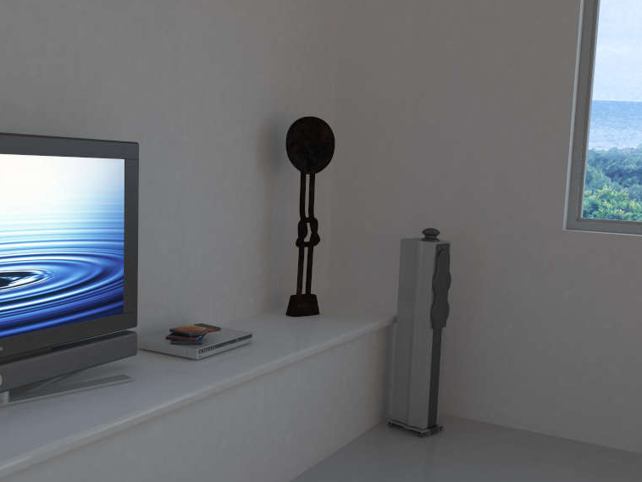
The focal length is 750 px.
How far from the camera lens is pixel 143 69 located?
335cm

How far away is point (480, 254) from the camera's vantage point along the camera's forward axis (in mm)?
4493

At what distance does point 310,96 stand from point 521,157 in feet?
4.32

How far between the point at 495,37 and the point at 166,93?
6.54ft

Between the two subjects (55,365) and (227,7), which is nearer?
(55,365)

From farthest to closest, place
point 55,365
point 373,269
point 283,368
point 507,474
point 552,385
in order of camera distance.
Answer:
point 373,269 > point 552,385 > point 507,474 > point 283,368 > point 55,365

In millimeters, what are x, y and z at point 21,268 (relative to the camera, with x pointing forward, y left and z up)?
(2565, 1021, -96)

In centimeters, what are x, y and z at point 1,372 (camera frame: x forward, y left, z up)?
(252, 107, -44)

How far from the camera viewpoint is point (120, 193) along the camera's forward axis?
116 inches

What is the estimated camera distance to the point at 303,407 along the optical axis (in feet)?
11.9

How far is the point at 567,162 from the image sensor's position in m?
4.22

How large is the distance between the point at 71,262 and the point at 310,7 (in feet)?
8.11

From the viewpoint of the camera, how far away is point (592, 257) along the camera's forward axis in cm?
418

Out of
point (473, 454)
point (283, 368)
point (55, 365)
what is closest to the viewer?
point (55, 365)

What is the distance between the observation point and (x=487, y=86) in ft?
14.5

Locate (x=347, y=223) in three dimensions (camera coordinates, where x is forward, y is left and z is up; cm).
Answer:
(491, -17, 12)

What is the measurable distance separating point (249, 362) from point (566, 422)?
6.88 ft

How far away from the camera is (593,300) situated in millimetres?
4192

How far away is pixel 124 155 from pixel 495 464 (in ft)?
7.99

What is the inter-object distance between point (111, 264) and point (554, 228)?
253cm

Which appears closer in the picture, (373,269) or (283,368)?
(283,368)

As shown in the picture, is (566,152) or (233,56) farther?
(566,152)

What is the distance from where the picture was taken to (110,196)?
290 cm
